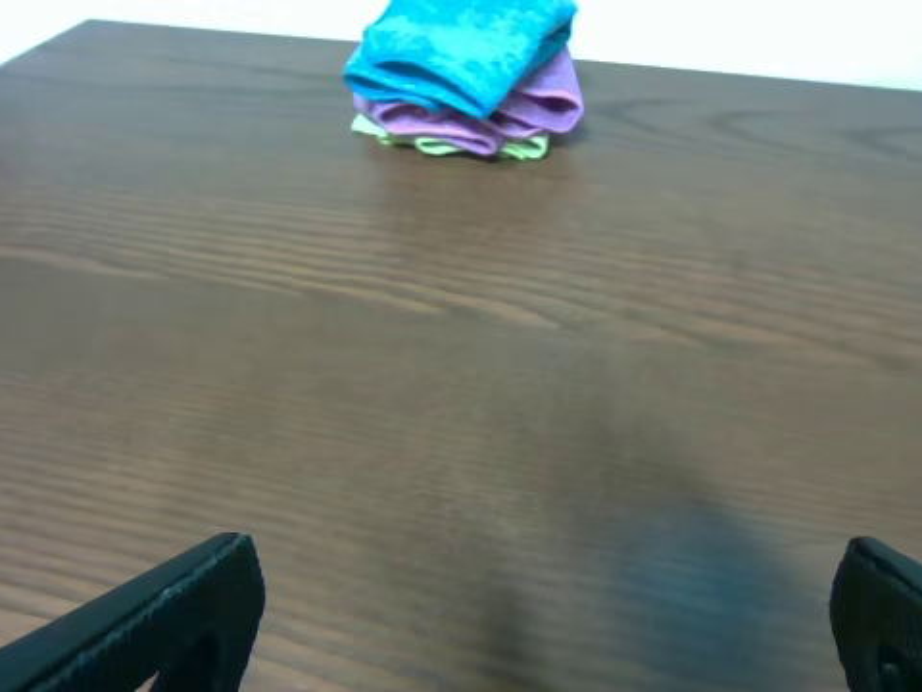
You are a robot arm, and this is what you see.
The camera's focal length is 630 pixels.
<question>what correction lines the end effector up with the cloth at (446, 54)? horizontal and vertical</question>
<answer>Roughly 5.9 centimetres to the left and 6.5 centimetres up.</answer>
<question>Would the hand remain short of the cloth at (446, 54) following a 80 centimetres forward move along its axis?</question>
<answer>no</answer>
